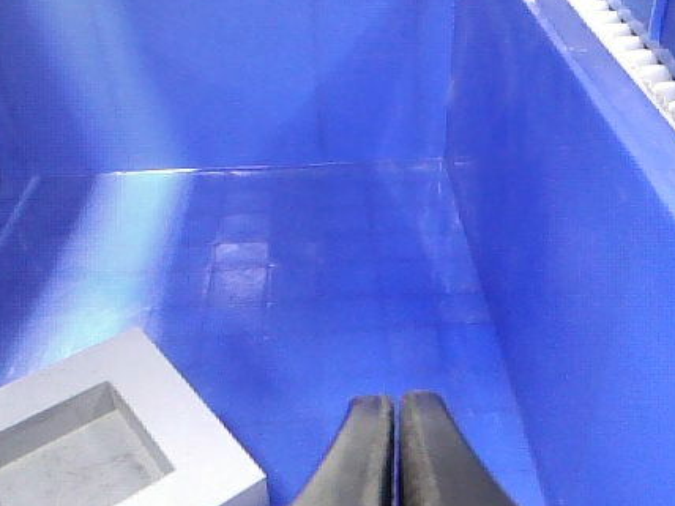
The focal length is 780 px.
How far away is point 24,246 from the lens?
49.0cm

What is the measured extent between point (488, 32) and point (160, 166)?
25.9cm

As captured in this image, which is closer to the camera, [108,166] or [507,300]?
[507,300]

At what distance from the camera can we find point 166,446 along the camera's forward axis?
0.832 ft

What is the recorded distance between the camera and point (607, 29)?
30.02 inches

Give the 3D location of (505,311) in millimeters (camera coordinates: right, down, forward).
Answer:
(82, 29, 378)

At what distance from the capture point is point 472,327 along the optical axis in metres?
0.40

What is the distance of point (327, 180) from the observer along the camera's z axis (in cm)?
54.0

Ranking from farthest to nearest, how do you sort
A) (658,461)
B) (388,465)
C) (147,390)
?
1. (147,390)
2. (658,461)
3. (388,465)

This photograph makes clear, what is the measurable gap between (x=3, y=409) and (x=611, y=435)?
200mm

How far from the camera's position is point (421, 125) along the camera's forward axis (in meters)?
0.54

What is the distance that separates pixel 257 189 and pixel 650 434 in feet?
1.19

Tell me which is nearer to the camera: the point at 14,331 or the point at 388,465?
the point at 388,465

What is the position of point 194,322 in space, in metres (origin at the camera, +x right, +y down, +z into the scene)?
(-0.076, 0.037, 0.421)

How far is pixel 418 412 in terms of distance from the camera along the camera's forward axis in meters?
0.11

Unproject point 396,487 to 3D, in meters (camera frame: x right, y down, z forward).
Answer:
(0.008, 0.032, 0.104)

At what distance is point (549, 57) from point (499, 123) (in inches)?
3.45

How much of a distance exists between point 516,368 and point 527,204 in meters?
0.08

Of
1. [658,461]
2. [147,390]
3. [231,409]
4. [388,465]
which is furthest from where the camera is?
[231,409]

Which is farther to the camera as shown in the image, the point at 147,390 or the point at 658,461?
the point at 147,390

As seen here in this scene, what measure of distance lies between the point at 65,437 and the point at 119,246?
221 mm

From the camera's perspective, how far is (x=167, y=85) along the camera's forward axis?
523 millimetres

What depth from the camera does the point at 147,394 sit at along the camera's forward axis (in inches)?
10.76
